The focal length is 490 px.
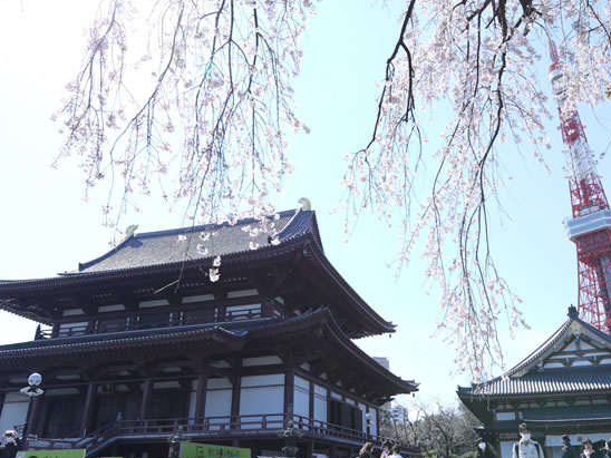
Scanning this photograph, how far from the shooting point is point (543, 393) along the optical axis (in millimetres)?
22863

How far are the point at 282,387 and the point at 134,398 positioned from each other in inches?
244

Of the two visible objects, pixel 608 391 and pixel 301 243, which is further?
pixel 608 391

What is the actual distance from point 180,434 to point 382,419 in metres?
41.9

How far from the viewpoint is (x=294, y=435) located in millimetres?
15204

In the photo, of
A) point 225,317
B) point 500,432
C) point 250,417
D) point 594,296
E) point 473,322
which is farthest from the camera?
point 594,296

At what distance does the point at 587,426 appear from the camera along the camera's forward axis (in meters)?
21.6

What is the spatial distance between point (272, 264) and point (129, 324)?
7025 mm

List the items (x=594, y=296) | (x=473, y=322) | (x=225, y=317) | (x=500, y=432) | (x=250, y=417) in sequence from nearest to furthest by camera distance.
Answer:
(x=473, y=322)
(x=250, y=417)
(x=225, y=317)
(x=500, y=432)
(x=594, y=296)

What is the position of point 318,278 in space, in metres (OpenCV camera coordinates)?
(0.56, 2.10, 20.84)

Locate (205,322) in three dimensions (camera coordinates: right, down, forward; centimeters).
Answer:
(-399, 377, 1985)

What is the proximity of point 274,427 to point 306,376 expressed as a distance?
8.98 ft

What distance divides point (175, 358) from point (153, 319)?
3.77 meters

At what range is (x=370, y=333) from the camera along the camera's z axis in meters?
28.6

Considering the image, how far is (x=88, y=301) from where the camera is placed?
21992 millimetres

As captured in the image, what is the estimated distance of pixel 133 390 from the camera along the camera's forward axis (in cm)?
1921

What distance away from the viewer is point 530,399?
23.4 metres

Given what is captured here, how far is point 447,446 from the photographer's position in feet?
120

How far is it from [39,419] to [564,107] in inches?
850

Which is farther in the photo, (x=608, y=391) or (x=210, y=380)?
(x=608, y=391)

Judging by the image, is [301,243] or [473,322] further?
[301,243]

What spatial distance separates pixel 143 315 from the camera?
21206 mm

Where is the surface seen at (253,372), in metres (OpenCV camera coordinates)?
(-1.86, 5.22, 17.79)
